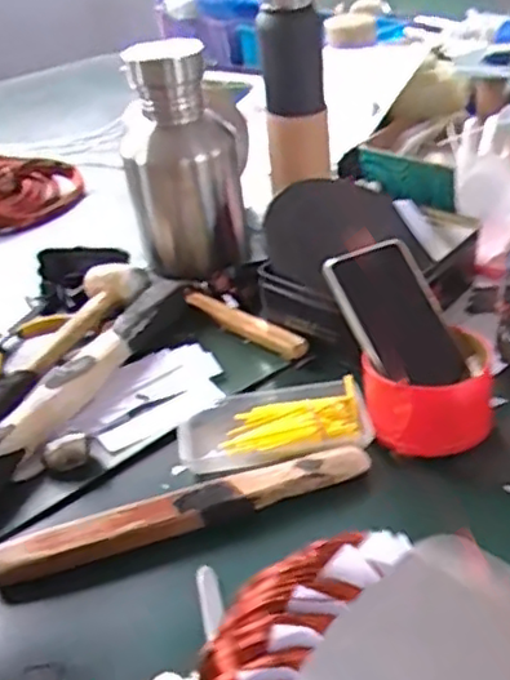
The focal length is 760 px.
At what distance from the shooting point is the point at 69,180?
1.14 meters

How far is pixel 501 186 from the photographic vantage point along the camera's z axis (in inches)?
33.71

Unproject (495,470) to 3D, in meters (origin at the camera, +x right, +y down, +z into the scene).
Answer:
(0.186, 0.101, 0.569)

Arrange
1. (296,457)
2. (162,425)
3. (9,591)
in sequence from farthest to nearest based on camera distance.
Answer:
(162,425) > (296,457) > (9,591)

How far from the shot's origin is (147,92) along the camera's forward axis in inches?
30.60

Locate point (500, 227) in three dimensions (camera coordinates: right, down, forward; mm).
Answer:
(278, -127, 849)

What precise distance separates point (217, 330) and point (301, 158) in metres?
0.30

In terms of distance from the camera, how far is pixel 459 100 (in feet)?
3.42

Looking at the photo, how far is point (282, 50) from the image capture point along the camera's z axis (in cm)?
89.2

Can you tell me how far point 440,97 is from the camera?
3.372ft

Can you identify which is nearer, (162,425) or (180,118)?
(162,425)

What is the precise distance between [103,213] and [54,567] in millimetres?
677

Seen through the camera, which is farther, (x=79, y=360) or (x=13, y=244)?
(x=13, y=244)

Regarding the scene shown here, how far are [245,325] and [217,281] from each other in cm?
8.3

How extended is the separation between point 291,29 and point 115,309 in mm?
378

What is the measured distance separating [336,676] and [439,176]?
0.77 metres

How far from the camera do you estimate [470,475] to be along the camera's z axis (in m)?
0.58

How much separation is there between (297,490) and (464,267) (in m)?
0.36

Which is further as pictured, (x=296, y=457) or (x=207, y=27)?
(x=207, y=27)

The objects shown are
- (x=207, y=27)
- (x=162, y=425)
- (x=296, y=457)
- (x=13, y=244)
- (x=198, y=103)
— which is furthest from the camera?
(x=207, y=27)

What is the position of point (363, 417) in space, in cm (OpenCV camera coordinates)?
(9.2, 6.6, 63.7)

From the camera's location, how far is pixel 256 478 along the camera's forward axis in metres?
0.58

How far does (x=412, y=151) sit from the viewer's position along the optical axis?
980mm
